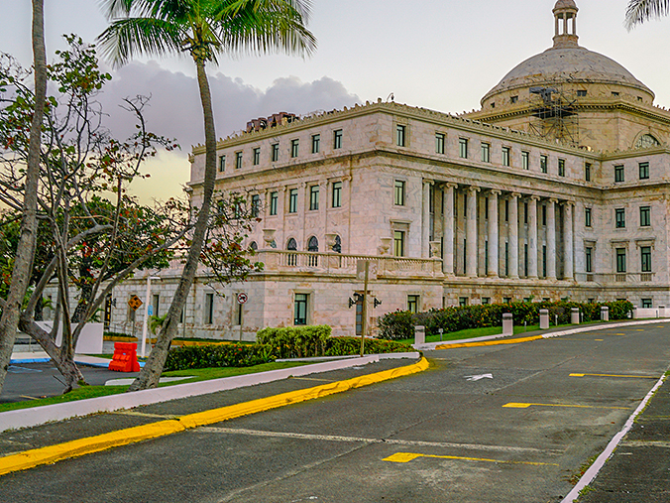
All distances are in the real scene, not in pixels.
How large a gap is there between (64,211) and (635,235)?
5877cm

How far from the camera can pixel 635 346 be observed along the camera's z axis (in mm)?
28750

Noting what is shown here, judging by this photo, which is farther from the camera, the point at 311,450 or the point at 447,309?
the point at 447,309

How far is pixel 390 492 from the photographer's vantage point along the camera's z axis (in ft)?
27.0

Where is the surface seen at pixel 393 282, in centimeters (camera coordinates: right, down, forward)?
(341, 175, 4239)

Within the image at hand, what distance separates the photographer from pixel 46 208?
16853mm

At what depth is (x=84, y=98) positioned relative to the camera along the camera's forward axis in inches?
640

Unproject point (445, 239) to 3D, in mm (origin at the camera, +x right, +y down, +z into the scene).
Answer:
(8583, -915, 56813)

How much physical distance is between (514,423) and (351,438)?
2944 mm

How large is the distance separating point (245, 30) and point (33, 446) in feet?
34.3

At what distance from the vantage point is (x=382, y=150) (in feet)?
169

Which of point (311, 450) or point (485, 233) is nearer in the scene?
point (311, 450)

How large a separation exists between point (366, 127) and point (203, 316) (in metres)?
18.1

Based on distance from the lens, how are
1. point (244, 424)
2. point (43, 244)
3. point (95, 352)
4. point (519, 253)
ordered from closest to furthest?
point (244, 424) < point (43, 244) < point (95, 352) < point (519, 253)

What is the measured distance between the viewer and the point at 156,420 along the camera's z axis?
12747mm

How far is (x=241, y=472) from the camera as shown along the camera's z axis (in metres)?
9.52

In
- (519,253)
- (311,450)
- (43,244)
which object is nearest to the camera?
(311,450)

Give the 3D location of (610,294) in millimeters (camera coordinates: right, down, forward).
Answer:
(25014, 3945, 65053)

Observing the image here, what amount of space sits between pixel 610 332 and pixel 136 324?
29.5 metres

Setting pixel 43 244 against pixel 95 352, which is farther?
pixel 95 352

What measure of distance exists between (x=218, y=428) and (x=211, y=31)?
904 cm

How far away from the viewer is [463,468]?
9.28m

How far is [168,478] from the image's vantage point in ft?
30.6
